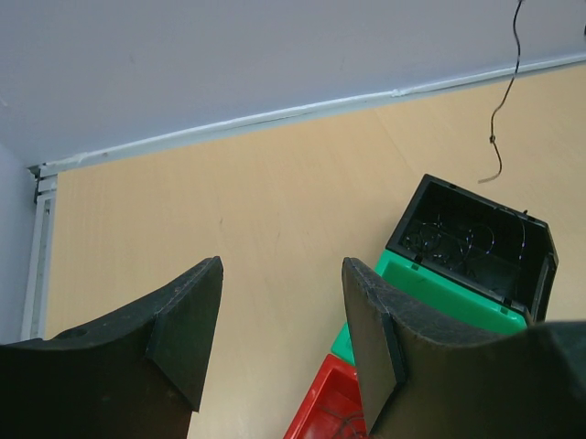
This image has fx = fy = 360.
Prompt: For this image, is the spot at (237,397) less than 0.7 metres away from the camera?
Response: yes

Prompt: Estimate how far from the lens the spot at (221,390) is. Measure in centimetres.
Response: 36.9 centimetres

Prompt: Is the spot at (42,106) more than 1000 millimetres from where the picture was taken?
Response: no

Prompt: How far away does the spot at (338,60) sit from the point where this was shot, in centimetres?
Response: 55.5 centimetres

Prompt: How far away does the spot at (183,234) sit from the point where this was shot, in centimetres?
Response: 47.1 centimetres

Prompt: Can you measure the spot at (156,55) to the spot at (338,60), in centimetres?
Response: 26.7 centimetres

